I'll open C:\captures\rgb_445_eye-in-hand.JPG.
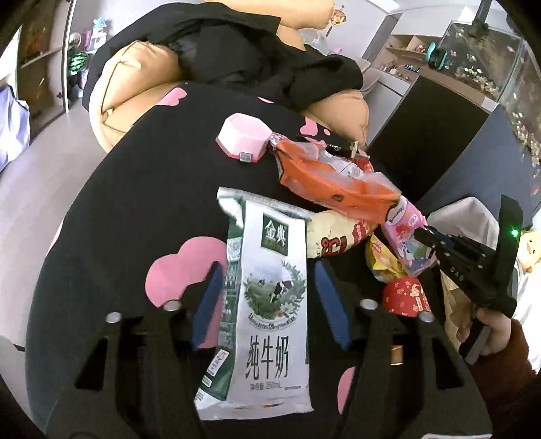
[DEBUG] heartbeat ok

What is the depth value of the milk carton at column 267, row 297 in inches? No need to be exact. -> 5 inches
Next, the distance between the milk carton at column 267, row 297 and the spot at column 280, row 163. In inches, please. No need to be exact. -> 5 inches
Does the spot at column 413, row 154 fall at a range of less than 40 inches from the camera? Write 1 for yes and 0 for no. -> 1
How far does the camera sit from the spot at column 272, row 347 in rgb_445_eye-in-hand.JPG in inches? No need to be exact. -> 4 inches
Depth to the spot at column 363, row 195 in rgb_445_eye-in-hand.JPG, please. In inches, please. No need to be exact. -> 8 inches
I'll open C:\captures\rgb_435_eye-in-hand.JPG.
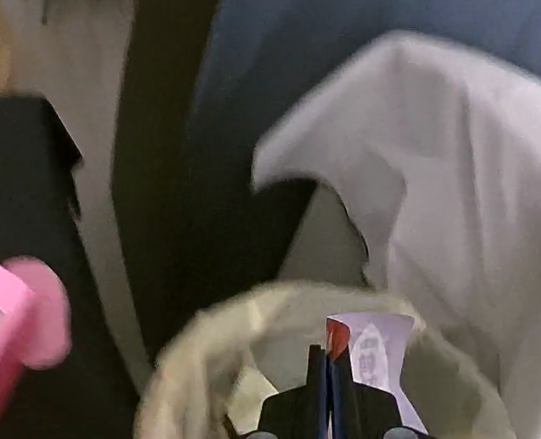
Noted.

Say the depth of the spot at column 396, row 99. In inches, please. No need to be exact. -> 15 inches
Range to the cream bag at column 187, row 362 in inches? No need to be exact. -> 9 inches
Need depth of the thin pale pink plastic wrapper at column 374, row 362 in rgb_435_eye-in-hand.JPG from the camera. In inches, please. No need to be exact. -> 5 inches
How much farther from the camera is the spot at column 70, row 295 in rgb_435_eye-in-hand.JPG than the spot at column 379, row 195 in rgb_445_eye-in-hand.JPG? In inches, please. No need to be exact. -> 2 inches
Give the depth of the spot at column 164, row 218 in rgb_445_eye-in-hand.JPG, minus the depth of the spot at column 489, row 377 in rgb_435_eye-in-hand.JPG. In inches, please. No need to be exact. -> -5 inches
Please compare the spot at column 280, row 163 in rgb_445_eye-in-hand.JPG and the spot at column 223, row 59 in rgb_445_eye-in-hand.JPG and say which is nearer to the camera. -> the spot at column 280, row 163 in rgb_445_eye-in-hand.JPG
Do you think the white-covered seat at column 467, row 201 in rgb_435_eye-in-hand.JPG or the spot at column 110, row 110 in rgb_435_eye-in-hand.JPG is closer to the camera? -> the white-covered seat at column 467, row 201 in rgb_435_eye-in-hand.JPG
